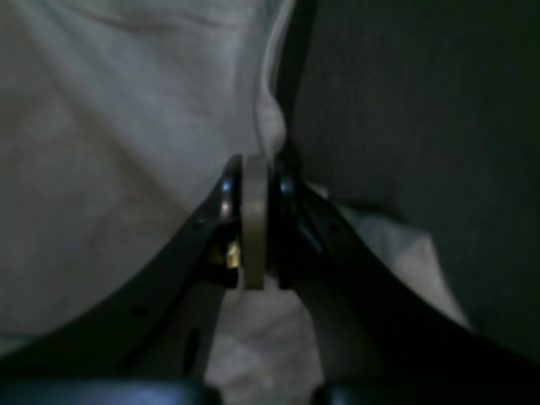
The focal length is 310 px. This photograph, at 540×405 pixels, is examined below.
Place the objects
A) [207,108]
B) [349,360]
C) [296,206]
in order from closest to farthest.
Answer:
[349,360]
[296,206]
[207,108]

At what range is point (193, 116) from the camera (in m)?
0.14

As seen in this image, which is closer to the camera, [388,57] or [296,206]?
[296,206]

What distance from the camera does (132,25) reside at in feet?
0.51

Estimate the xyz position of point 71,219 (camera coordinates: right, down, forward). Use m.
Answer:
(-0.115, 0.010, 0.176)

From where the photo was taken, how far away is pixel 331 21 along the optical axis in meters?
0.15

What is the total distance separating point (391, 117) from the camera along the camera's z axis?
15.5 cm

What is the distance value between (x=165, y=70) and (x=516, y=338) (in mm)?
233

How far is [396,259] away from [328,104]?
8.5 cm

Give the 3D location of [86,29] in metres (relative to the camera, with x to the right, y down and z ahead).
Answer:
(-0.095, -0.090, 0.157)

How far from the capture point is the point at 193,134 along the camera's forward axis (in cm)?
14.5

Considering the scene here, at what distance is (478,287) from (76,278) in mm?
226

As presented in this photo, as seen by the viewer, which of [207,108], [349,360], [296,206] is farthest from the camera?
[207,108]

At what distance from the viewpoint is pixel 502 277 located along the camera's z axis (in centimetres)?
16.1

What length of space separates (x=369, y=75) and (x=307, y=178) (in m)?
0.06

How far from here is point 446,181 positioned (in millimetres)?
157

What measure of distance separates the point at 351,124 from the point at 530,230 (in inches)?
4.15

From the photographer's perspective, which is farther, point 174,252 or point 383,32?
point 383,32

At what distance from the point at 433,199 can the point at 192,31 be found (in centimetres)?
14.8

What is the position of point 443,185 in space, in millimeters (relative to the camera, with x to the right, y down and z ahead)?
(88, -8, 157)

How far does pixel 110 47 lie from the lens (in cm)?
15.8

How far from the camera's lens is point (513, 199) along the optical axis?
0.16 m

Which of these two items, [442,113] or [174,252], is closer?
[174,252]
